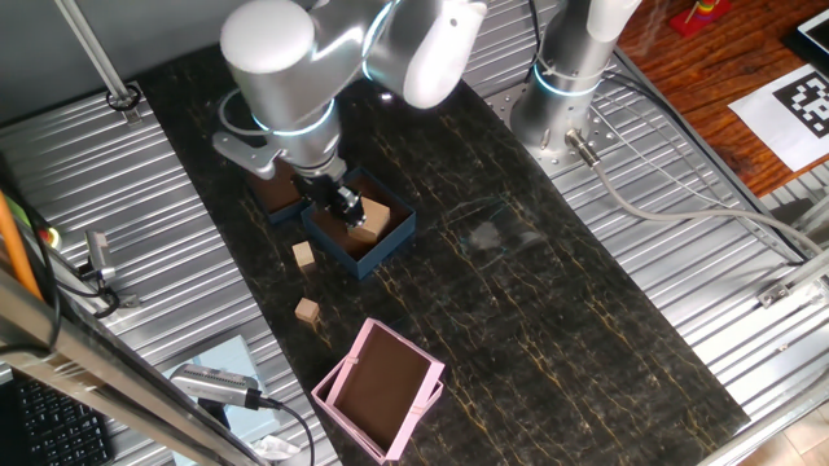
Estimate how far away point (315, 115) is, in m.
0.69
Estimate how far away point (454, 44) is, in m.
0.63
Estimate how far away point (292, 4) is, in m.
0.58
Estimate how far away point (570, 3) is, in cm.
93.4
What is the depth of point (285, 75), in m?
0.61
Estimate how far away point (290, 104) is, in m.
0.65
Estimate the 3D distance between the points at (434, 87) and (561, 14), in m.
0.45
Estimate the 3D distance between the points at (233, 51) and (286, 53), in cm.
5.0
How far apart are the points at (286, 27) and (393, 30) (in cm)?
11.6
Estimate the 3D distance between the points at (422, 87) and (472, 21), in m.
0.09
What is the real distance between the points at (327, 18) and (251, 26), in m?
0.09
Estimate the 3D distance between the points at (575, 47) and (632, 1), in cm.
10.9
